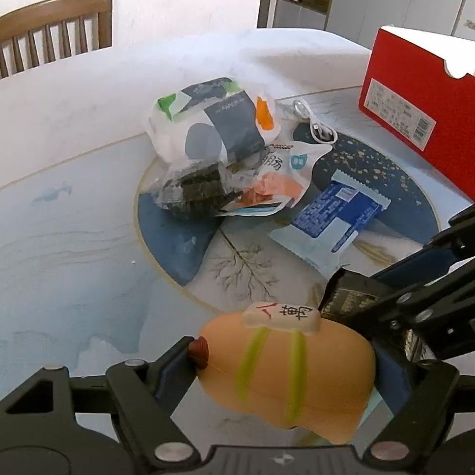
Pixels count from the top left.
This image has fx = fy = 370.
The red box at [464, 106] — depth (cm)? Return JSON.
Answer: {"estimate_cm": 30.0}
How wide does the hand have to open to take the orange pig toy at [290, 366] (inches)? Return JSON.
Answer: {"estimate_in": 1.7}
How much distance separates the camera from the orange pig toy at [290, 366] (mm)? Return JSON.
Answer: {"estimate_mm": 120}
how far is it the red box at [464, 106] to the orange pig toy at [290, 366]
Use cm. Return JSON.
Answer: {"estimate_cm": 30.7}
